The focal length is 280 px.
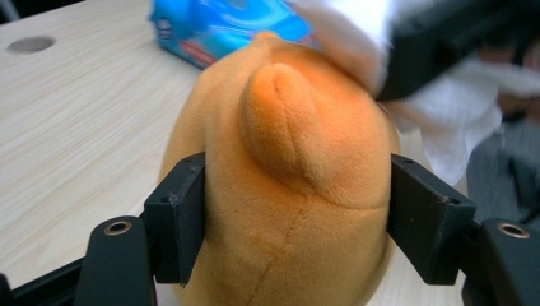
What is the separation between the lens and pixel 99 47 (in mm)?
355

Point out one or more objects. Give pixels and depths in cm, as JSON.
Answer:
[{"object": "wipe", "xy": [347, 29], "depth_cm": 7.1}, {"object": "toy", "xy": [287, 166], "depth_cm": 7.0}]

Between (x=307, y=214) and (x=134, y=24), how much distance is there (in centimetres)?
45.2

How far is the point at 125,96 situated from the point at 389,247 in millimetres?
288

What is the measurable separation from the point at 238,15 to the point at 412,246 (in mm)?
294

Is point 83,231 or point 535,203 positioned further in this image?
point 535,203

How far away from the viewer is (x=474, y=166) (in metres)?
1.148

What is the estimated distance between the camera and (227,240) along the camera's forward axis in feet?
0.254

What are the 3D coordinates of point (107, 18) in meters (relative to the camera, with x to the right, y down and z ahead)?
(-0.250, -0.208, 0.423)

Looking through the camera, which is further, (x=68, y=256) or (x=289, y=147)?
(x=68, y=256)

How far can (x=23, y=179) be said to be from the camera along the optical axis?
0.207 m

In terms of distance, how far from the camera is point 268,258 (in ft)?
0.239

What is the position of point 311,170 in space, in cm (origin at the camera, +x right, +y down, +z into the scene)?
(1.0, 0.4, 6.9)

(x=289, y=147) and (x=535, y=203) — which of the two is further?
(x=535, y=203)

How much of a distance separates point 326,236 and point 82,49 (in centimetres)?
40.8

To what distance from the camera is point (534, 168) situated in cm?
112.7

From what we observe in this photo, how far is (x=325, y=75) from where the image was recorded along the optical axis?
0.077m

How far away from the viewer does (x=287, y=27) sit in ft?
0.951
